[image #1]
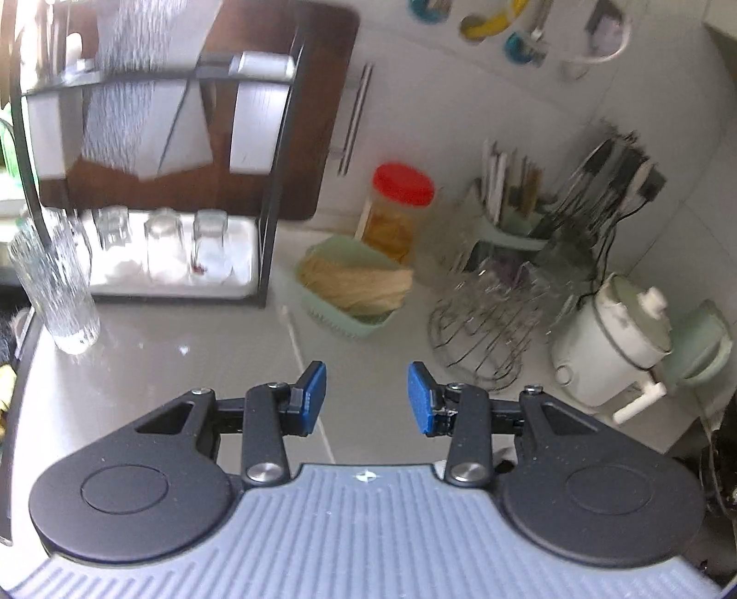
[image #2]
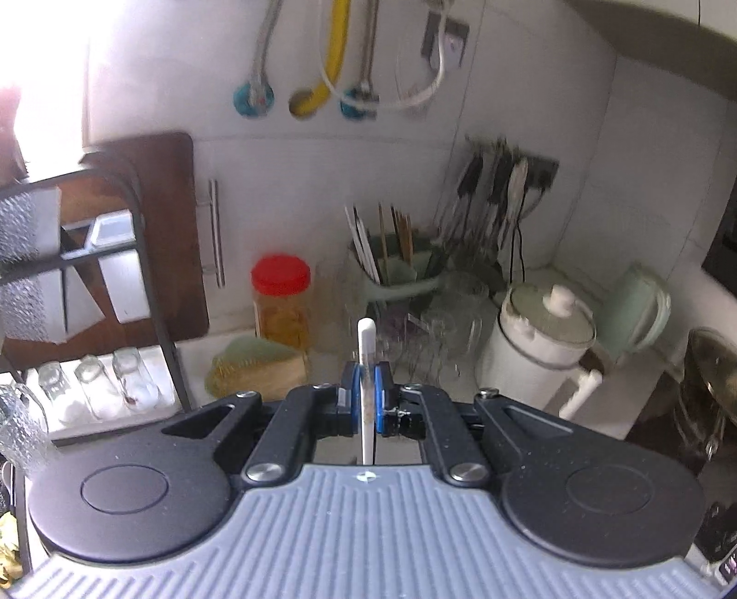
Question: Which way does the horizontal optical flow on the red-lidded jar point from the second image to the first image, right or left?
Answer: Right.

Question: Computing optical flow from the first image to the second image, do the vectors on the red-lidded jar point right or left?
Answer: Left.

